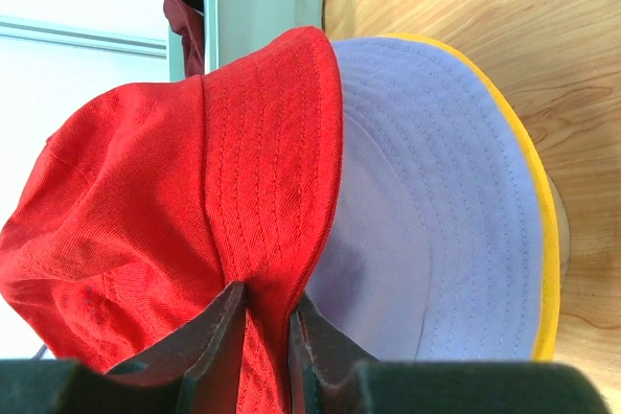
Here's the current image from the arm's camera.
Input: Looking at the image, how far left or right of the fingertips is the yellow hat at column 539, row 200? Use centimetres.
Output: The left/right displacement of the yellow hat at column 539, row 200 relative to the tool tip is 11.4 centimetres right.
Input: How far to the left or right of where the gripper is pointing is the lavender hat at column 412, row 200? Use centimetres.
Output: Measured sideways from the fingers, the position of the lavender hat at column 412, row 200 is 6.5 centimetres right.
Input: How far does the camera sit from the yellow hat at column 539, row 200? Use centimetres.
Output: From the viewpoint of this photo, the yellow hat at column 539, row 200 is 16.9 centimetres away.
Input: What is the distance between the camera and the lavender hat at column 412, row 200? Use centimetres.
Output: The photo places the lavender hat at column 412, row 200 at a depth of 18.3 centimetres.
